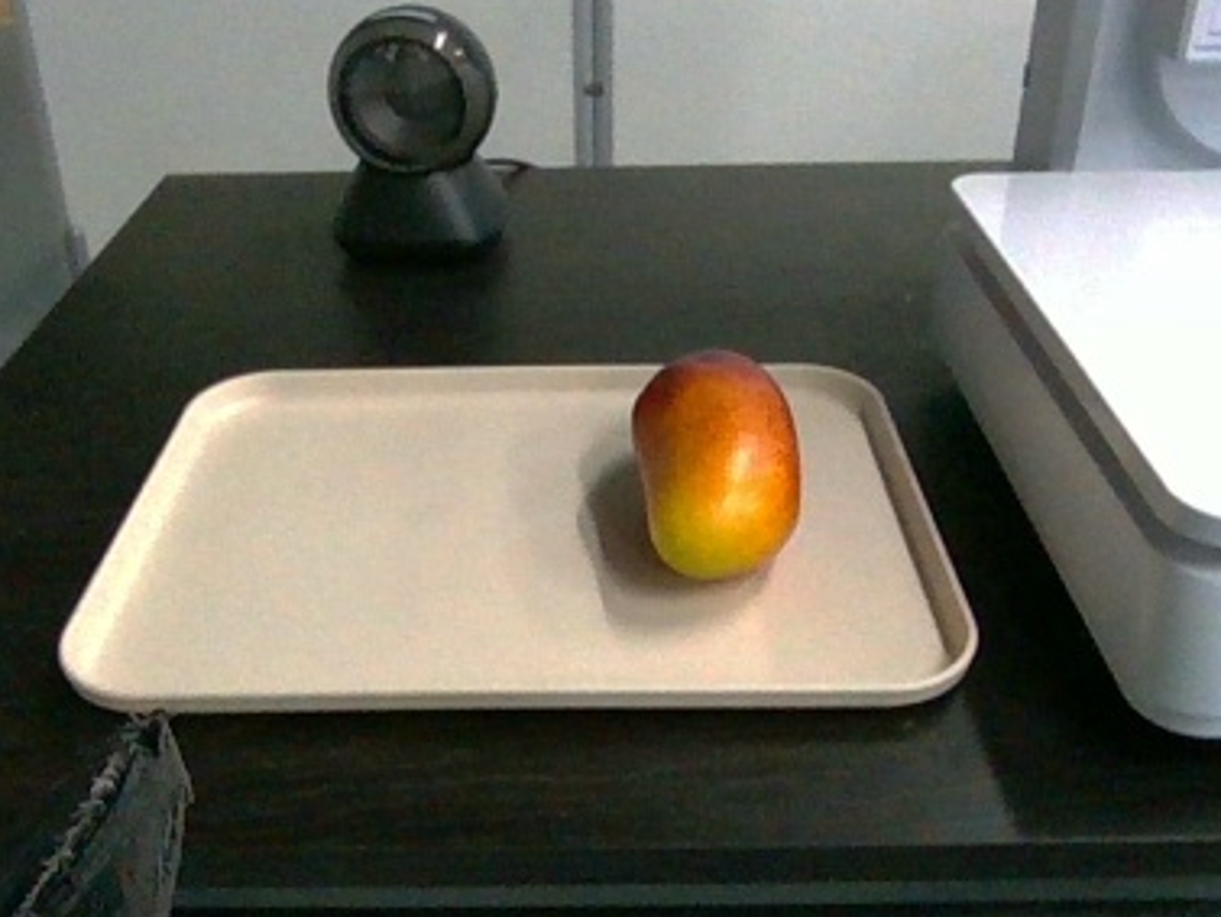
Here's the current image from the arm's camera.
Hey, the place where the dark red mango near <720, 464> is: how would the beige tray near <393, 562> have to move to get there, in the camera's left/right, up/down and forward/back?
right 117 millimeters / up 36 millimeters / back 38 millimeters
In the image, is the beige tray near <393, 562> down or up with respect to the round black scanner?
down
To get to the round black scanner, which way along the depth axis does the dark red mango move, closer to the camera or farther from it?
farther
